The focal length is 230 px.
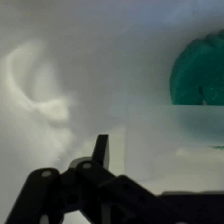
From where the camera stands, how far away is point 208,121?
0.17 m

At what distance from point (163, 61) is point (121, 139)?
9.0 cm

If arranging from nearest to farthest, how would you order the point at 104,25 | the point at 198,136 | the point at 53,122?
the point at 198,136 < the point at 104,25 < the point at 53,122

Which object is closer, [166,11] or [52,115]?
[166,11]

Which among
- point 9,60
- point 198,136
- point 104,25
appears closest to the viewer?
point 198,136

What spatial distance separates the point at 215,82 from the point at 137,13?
0.08 m

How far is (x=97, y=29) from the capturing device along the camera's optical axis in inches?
7.69

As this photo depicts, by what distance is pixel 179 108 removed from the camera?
0.18 m

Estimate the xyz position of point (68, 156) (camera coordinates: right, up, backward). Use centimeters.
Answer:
(-4.7, -4.9, -25.4)

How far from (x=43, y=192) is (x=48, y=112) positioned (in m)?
0.14

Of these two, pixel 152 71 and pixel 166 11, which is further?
pixel 152 71

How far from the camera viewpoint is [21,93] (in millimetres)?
229

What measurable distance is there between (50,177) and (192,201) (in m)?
0.06

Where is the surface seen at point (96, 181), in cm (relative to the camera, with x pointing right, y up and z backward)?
(-0.7, -3.1, -10.2)

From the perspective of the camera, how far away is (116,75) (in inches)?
8.26

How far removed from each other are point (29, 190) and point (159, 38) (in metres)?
0.15

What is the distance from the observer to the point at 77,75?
0.21 m

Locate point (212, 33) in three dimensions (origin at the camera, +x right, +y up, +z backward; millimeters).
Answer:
(84, 65, -184)

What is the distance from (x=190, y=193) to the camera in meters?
0.10

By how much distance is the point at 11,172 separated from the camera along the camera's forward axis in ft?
0.89

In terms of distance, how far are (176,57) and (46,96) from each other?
12.8 centimetres

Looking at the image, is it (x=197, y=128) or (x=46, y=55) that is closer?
(x=197, y=128)

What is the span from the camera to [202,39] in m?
0.19
